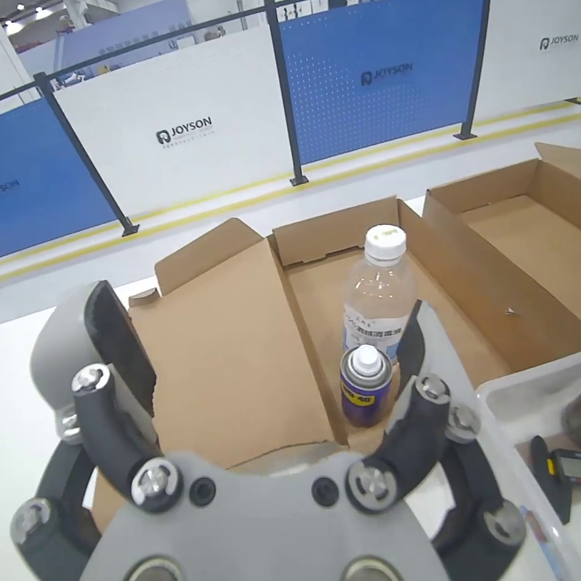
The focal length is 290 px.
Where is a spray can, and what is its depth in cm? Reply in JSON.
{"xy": [365, 367], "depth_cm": 23.3}
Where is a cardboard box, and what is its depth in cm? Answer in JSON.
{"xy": [572, 224], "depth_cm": 42.5}
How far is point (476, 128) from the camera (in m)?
2.405
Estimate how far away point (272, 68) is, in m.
1.907
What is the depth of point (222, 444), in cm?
28.4
